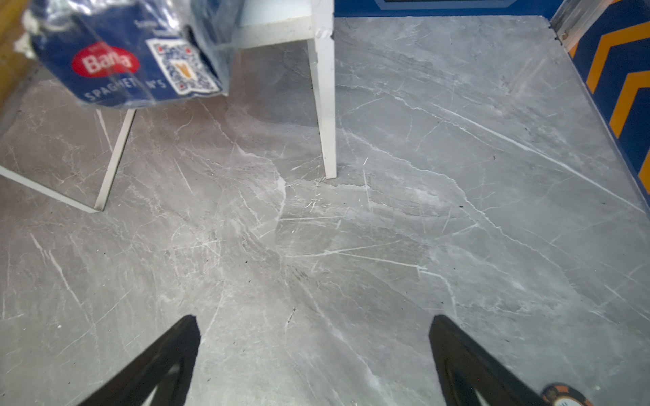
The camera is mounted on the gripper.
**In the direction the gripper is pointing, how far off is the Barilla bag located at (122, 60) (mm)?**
36

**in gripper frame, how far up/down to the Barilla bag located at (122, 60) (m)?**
0.093 up

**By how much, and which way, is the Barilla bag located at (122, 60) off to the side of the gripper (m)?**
0.075 to the left

